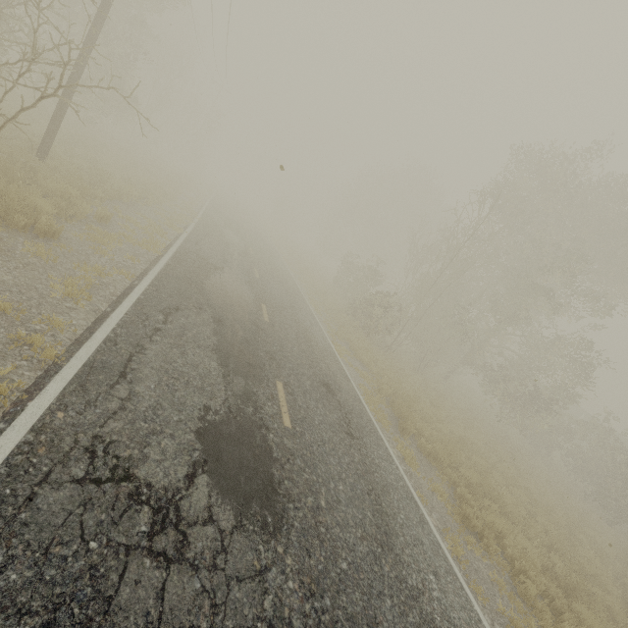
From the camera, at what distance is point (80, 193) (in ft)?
31.1

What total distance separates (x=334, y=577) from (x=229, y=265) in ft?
38.8

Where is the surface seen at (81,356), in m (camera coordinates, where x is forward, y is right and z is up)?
(4.62, -3.42, -0.63)

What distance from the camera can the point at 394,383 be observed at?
13.8 meters

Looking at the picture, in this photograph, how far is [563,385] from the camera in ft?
63.6

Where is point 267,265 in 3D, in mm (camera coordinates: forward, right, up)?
(19281, -2862, 2983)

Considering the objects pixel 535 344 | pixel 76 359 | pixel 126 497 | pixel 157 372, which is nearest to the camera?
pixel 126 497

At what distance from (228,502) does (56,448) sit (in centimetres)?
201

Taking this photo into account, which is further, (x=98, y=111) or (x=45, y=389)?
(x=98, y=111)

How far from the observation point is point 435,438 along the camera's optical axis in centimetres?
1121

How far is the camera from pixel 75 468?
3.28 m

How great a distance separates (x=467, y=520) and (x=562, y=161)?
2131cm

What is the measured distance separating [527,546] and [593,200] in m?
20.2

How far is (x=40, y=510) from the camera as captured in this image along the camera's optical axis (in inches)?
111

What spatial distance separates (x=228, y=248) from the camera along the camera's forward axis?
646 inches

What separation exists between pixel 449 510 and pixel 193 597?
7.27 metres

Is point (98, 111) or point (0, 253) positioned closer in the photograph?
point (0, 253)

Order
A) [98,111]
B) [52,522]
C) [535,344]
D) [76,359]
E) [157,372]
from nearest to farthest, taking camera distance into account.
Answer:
[52,522]
[76,359]
[157,372]
[98,111]
[535,344]

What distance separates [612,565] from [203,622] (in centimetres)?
1660

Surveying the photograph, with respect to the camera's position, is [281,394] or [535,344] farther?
[535,344]

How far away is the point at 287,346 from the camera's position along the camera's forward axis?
9.80 metres
